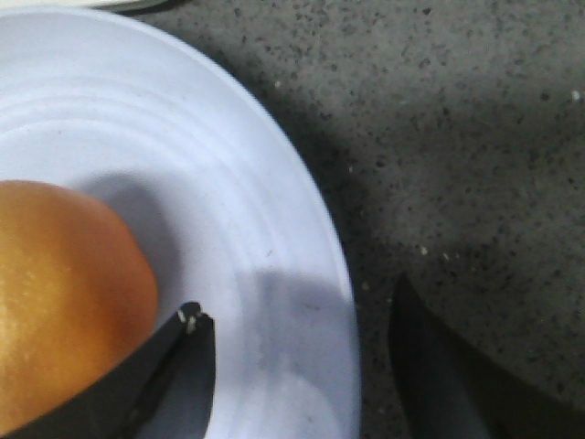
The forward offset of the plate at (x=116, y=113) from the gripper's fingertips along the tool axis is 2.5 inches.
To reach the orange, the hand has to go left.
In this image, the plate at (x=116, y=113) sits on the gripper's left.
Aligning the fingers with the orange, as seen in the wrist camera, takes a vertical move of 0.5 inches up.
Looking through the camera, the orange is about 4.4 inches away.
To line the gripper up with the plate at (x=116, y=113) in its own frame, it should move 2.6 inches left and 1.8 inches up.
